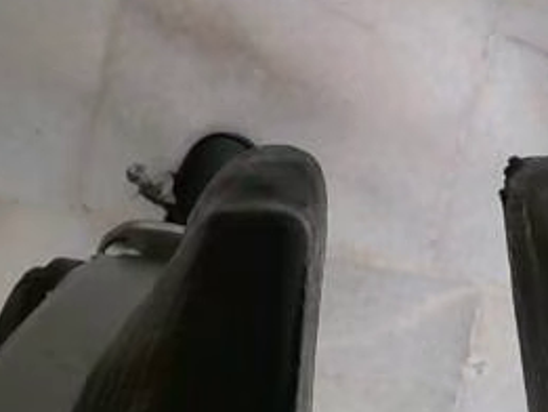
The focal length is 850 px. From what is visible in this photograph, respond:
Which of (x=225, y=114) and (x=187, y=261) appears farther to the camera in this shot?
(x=225, y=114)

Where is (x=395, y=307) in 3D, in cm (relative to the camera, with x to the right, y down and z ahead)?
(9.6, 7.9, 66.8)

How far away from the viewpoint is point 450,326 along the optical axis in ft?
2.194

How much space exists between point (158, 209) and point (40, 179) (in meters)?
0.092

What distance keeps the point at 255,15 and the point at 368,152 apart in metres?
0.136

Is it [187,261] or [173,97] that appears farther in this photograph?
[173,97]

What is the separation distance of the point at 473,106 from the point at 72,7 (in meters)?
0.314

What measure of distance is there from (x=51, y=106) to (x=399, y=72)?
0.873 feet

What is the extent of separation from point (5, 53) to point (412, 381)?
0.403 metres

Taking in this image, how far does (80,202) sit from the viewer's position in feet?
2.183

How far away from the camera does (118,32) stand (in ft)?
2.110

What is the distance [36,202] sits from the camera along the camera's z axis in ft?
2.190

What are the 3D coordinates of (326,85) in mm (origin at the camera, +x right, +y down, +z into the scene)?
(40, -93, 642)

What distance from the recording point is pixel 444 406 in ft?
2.226

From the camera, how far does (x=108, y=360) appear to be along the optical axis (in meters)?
0.066

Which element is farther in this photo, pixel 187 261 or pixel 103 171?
pixel 103 171

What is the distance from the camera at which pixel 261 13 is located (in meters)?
0.636

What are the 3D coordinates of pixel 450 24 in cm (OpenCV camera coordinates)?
(13.5, -13.9, 63.1)

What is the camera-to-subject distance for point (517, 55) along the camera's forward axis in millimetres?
632

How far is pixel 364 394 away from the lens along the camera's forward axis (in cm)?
67.9

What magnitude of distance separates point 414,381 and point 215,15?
1.066 feet
